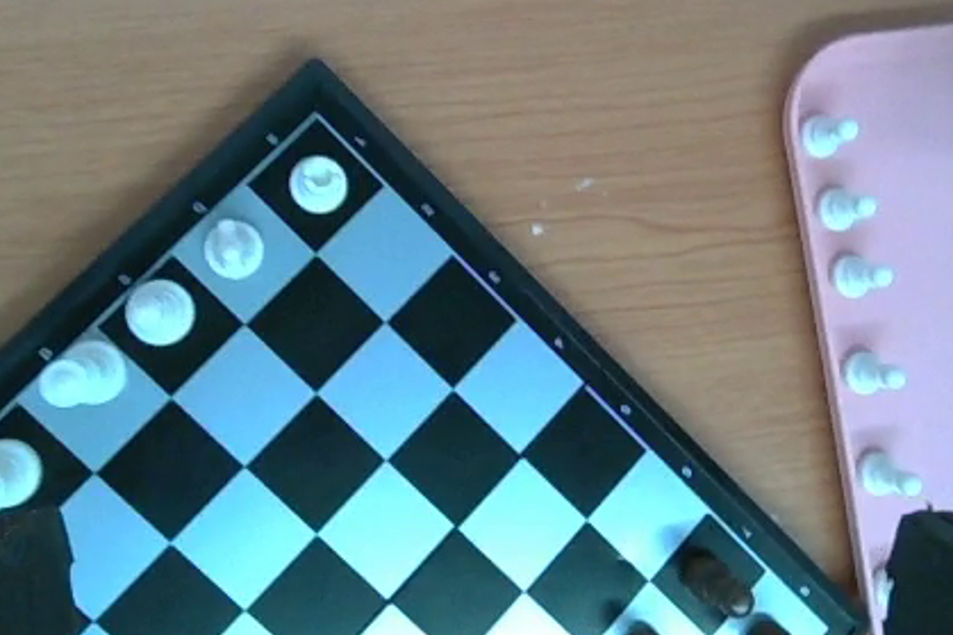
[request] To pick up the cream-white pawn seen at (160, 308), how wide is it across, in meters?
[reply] Approx. 0.020 m
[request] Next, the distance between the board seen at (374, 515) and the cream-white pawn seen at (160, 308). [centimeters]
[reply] Approx. 9.4 cm
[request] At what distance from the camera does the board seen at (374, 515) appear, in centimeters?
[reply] Approx. 28.6 cm
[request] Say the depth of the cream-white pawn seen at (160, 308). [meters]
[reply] Approx. 0.268 m
